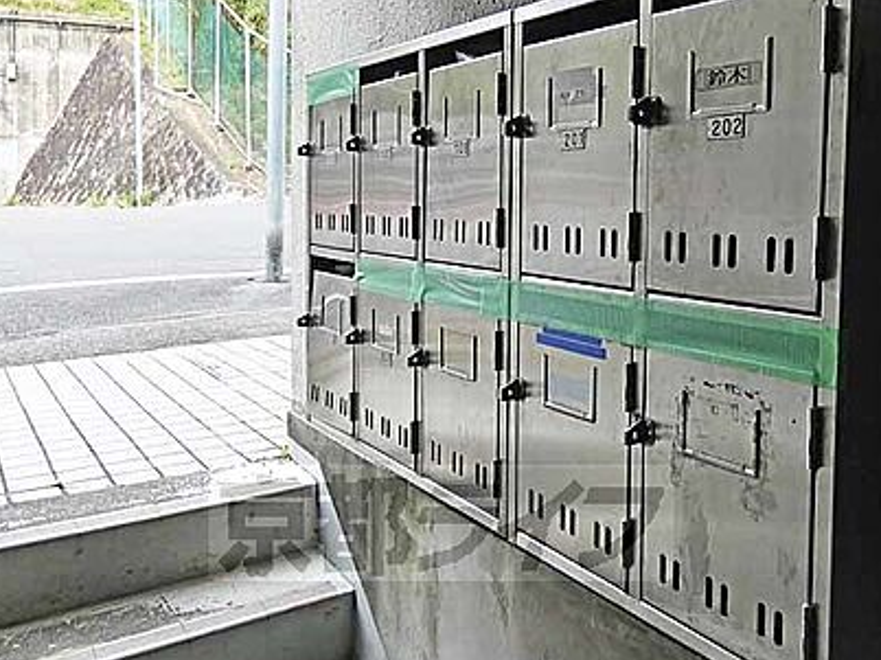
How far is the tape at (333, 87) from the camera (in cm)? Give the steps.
Edges: (306, 89), (356, 78)
Physical size ≈ 10.2 cm
Size in pixels = sqrt((356 - 306)^2 + (89 - 78)^2) = 51 px
Focal length ≈ 760 px
Depth = focal length * physical size / size in pixels = 760 * 10.2 / 51 = 152.0 cm
